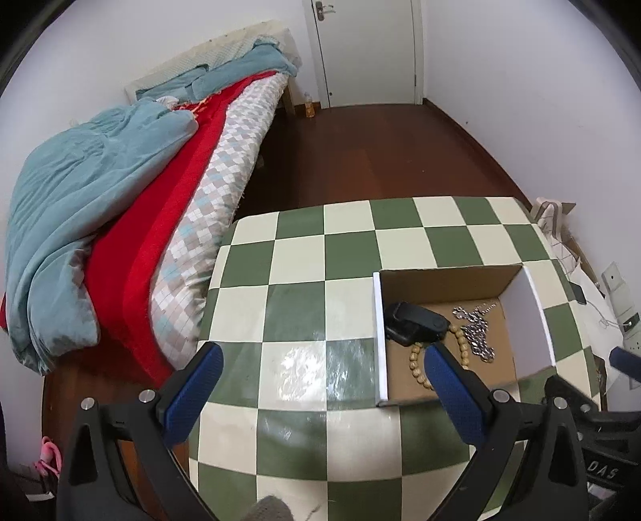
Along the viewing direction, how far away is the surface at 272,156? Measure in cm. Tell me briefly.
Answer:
Close to 140.6 cm.
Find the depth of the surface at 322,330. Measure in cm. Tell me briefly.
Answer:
Maybe 28.0 cm.
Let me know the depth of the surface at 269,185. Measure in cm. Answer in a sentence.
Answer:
It's roughly 121.4 cm from the lens.
